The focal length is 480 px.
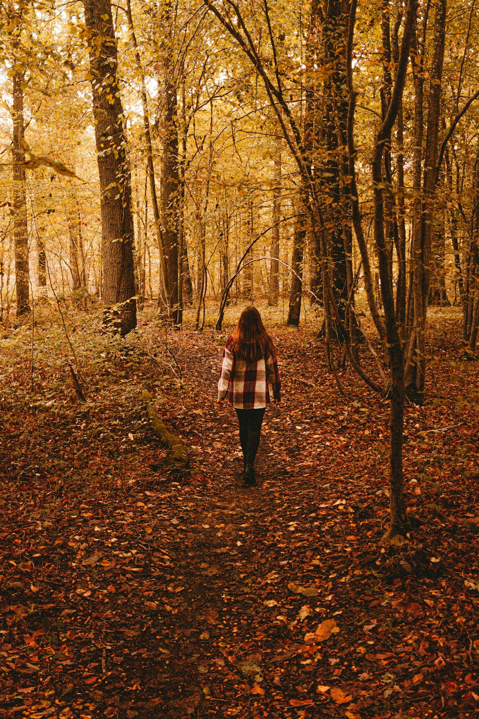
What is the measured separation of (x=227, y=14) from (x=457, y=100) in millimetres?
6659

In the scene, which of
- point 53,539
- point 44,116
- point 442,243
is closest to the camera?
point 53,539

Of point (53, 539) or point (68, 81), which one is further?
point (68, 81)

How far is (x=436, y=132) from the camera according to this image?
7.03 metres

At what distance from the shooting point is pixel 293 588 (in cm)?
409

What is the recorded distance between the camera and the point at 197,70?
27.6 ft

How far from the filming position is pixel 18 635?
3.25 meters

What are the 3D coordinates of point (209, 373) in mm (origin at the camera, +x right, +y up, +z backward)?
(-722, -343, -11398)

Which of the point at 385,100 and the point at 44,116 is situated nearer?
the point at 385,100

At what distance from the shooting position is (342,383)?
9656 millimetres

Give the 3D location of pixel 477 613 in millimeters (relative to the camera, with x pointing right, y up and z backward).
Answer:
(1610, -1712, -3238)

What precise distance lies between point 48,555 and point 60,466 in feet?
6.67

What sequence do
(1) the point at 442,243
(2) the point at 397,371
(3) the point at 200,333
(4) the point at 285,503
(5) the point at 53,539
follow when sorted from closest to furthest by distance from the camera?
1. (2) the point at 397,371
2. (5) the point at 53,539
3. (4) the point at 285,503
4. (1) the point at 442,243
5. (3) the point at 200,333

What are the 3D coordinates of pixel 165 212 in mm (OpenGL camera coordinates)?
(-1182, 2354, -7676)

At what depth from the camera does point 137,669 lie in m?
3.20

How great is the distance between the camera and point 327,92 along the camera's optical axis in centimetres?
745

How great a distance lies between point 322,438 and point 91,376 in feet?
14.7

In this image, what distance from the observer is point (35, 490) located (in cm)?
540

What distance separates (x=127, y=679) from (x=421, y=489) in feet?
10.8

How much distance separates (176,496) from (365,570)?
99.5 inches

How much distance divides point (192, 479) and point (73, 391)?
129 inches

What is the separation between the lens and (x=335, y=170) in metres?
10.3

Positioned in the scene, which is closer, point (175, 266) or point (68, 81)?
point (68, 81)
